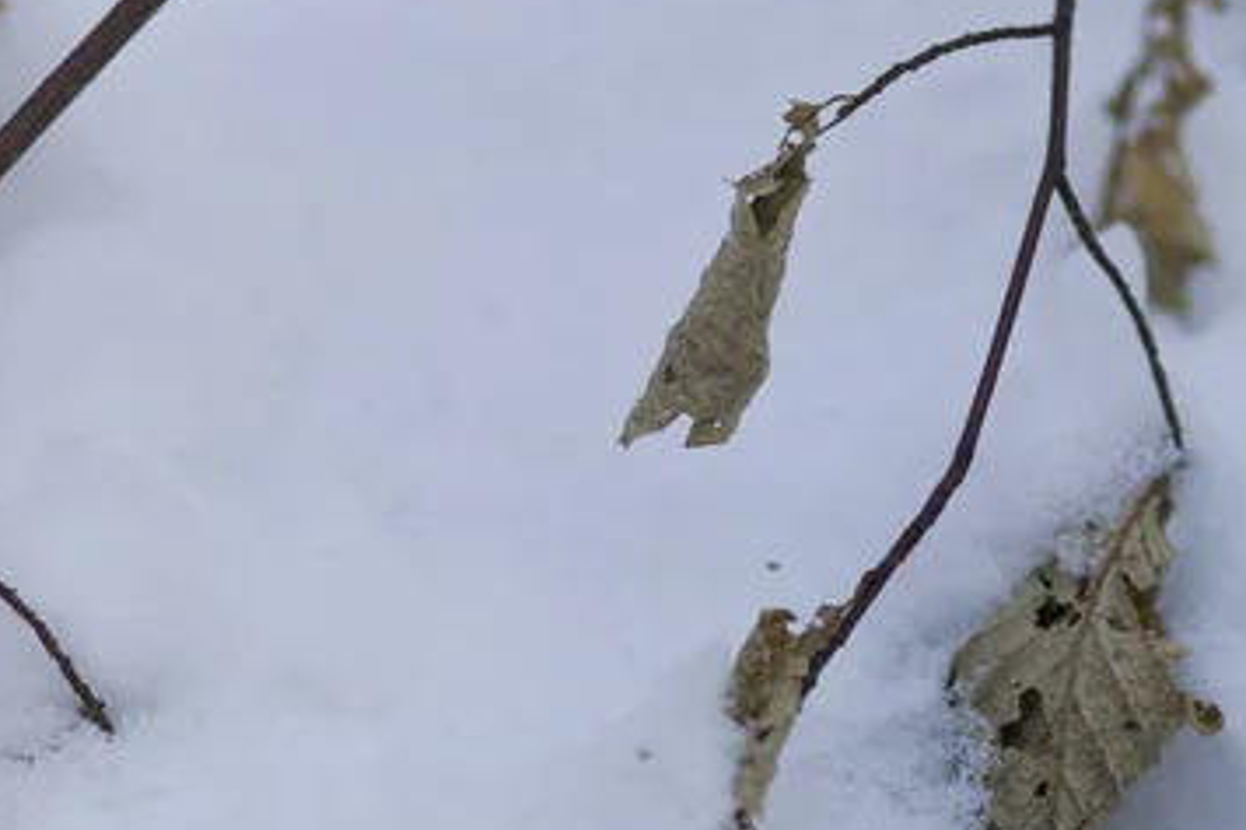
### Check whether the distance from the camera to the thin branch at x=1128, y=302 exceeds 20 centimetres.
yes

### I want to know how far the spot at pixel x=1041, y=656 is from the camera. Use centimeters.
39.1 centimetres

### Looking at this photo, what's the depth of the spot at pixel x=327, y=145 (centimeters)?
43.8 centimetres

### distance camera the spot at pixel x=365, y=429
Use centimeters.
40.4 centimetres

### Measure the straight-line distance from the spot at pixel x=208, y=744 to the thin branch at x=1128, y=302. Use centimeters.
13.5 centimetres

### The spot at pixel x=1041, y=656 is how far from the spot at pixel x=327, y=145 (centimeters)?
14.3 centimetres

